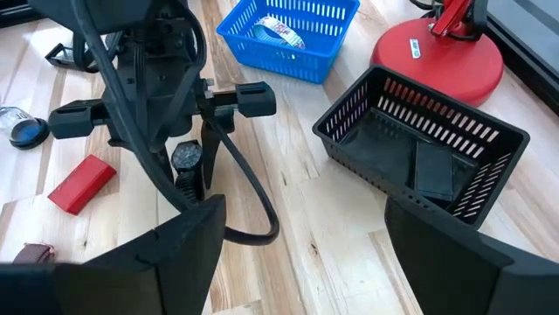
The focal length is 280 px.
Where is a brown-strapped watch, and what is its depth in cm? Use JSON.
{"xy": [37, 253], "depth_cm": 26.4}
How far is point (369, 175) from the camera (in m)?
0.273
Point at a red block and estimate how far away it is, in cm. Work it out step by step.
Pixel: (93, 171)
Edge pixels: (71, 173), (94, 195)
Span in pixels = sqrt((94 - 71)^2 + (195 - 173)^2) = 32 px
Actual span ≈ 3.6 cm
Depth = focal length * actual span / span in pixels = 280 * 3.6 / 32 = 31.5 cm
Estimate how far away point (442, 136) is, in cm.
29.8
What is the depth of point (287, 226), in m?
0.279
